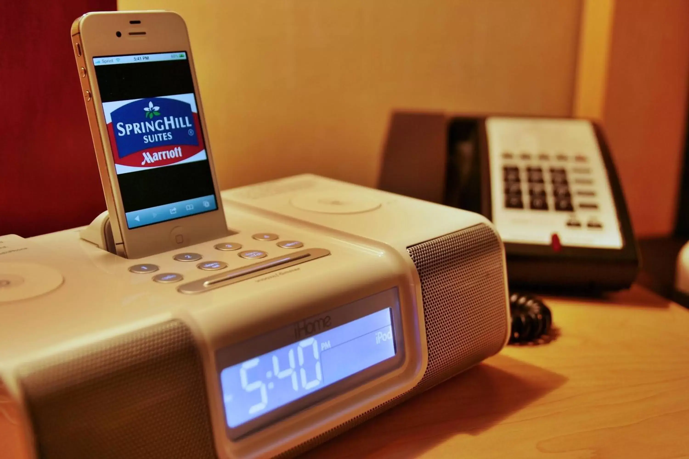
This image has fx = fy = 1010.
**Width of the white iphone please. Report lengths in inches.**
It's about 1.9 inches across.

**What size is the white iphone along its longest edge? Report lengths in inches.**
Best guess, 4.2 inches.

**Estimate the true distance between the lcd clock display located at (x=305, y=367) and the speaker grille located at (x=461, y=300). Report lengths in inches.**
My estimate is 3.4 inches.

**So how far away from us is the white iphone in this picture? Report lengths in inches.**
The depth is 17.7 inches.

